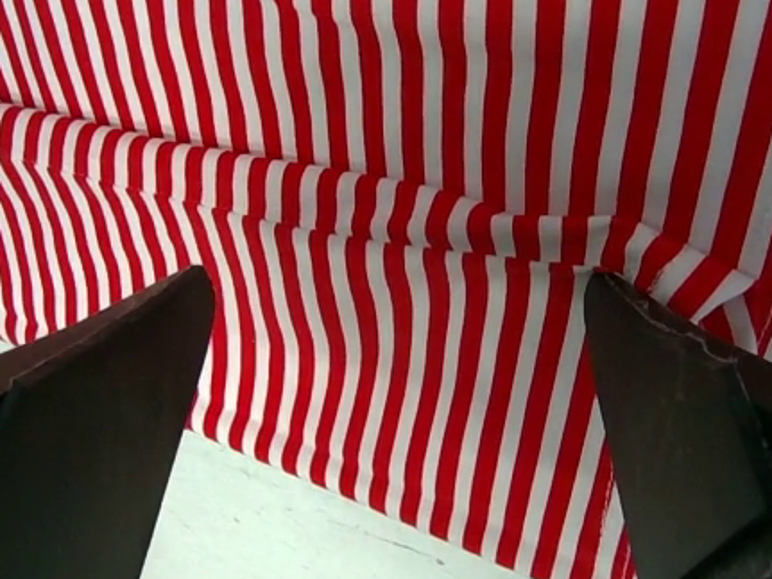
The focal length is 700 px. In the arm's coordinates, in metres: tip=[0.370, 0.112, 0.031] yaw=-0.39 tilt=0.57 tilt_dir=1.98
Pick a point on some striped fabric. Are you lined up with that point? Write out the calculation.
Striped fabric: pixel (400, 49)
Where the gripper would land: (426, 255)
Gap right in the image ≈ -0.005 m
Gap up in the image ≈ 0.047 m
Image right, in the arm's axes = (cos(yaw), sin(yaw)) = (cos(-0.39), sin(-0.39)) = (0.925, -0.380)
Image up, in the arm's axes = (-sin(yaw), cos(yaw)) = (0.380, 0.925)
Move = gap right × image right + gap up × image up = -0.005 × (0.925, -0.380) + 0.047 × (0.380, 0.925) = (0.013, 0.045) m
Target = tip + move = (0.370, 0.112) + (0.013, 0.045) = (0.383, 0.157) m
Length of the move = √(0.013² + 0.045²) = 0.047 m
Lined up (within 0.02 m)? 0.047 ≥ 0.02, so no
